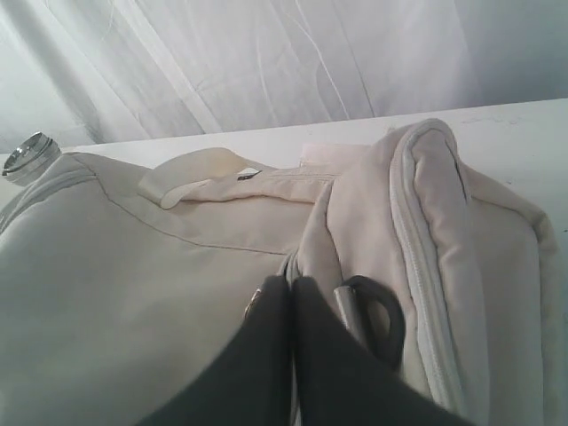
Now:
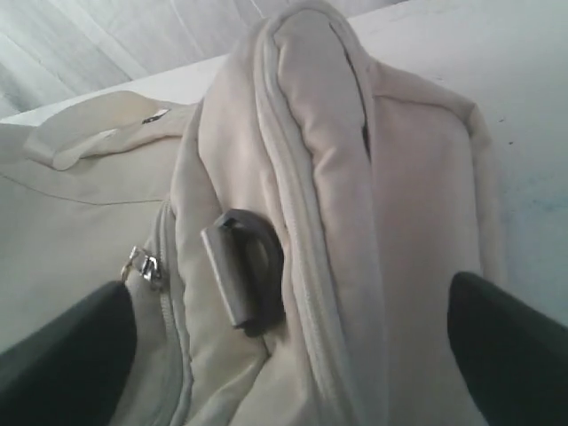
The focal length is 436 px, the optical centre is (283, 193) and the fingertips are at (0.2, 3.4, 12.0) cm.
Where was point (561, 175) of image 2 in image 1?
out of view
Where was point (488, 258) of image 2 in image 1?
[549, 353]
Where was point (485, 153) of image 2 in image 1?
[552, 259]
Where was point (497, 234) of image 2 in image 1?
[555, 332]
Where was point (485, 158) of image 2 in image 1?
[551, 263]
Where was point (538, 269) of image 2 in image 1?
out of view
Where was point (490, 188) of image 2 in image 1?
[552, 290]
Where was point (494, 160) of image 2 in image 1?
[560, 266]
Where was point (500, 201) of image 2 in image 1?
[563, 303]
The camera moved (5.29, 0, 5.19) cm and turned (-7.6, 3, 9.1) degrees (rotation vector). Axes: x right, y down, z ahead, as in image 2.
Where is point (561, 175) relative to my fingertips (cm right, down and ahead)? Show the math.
Match in image 1: out of view, so can't triangulate
Depth by eye ≈ 28.4 cm
Right of the camera ≈ 17.9 cm
Down from the camera ≈ -1.2 cm
From the fingertips = (right, down, depth) - fingertips = (17.9, -1.2, 28.4) - (0.2, 3.4, 12.0) = (17.7, -4.6, 16.4) cm
Is that point where the fingertips would close? no
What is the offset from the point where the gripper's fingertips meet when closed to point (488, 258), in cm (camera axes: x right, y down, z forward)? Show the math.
Match in image 1: (549, 353)
Lens distortion: small
With the camera's turn undone = (549, 353) rotated by (7.6, -3, -9.1) degrees = (527, 248)
Parallax in x = 527 - 488 = 39 px
Pixels from centre = 527 - 283 = 244 px
Depth = (focal length · move right - pixels from centre · move ahead) / parallax = (436 · 5.29 - 244 · 5.19) / 39 = (2306.44 - 1266.36) / 39 = 1040.08 / 39 = 26.7 cm
Right of the camera ≈ 12.4 cm
Down from the camera ≈ 4.0 cm
From the fingertips = (right, down, depth) - fingertips = (12.4, 4.0, 26.7) - (0.2, 3.4, 12.0) = (12.2, 0.6, 14.7) cm
Is that point where the fingertips would close? no
